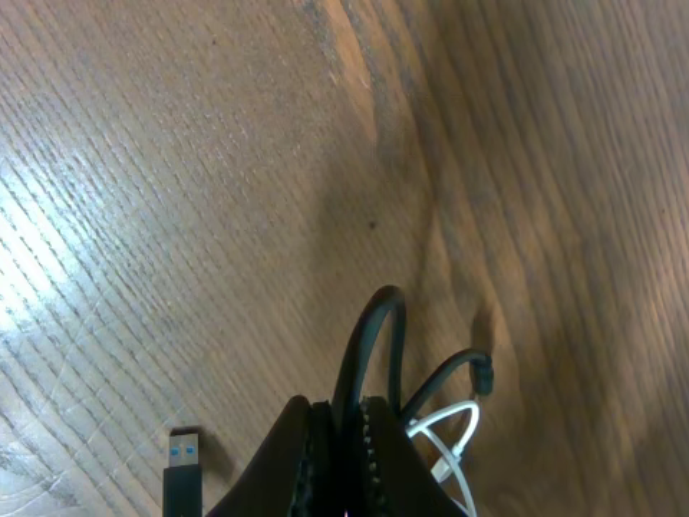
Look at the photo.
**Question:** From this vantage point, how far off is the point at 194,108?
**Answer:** Approximately 171 millimeters

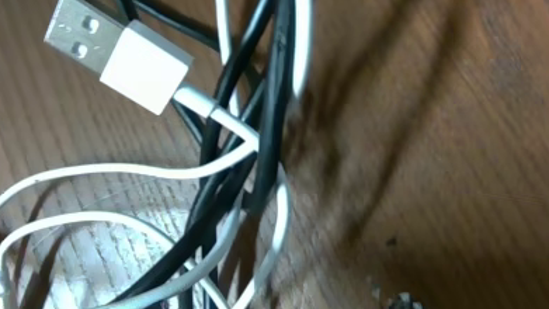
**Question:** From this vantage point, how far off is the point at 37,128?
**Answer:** Approximately 170 millimeters

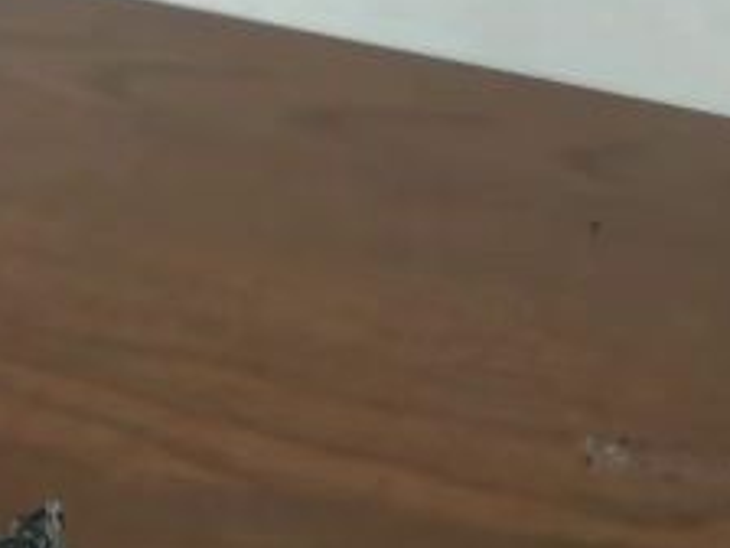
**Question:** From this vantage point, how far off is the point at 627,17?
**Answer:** Approximately 567 millimeters

